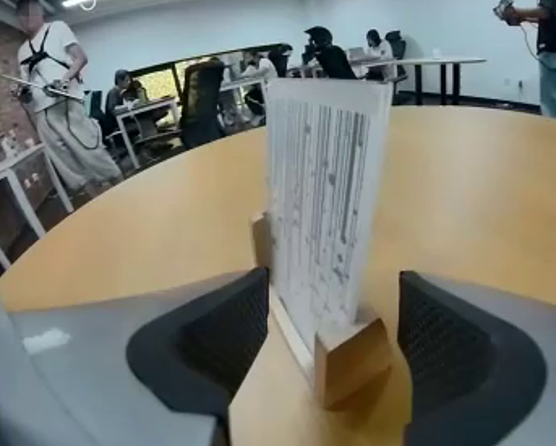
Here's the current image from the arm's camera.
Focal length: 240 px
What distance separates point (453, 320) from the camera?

6.2 cm

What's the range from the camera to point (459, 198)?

21.8 cm

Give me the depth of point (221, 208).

31.6 cm

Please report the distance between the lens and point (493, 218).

18.0 cm

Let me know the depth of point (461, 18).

191.7 cm

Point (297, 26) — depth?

420.8 cm

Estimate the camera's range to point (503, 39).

164.7 cm

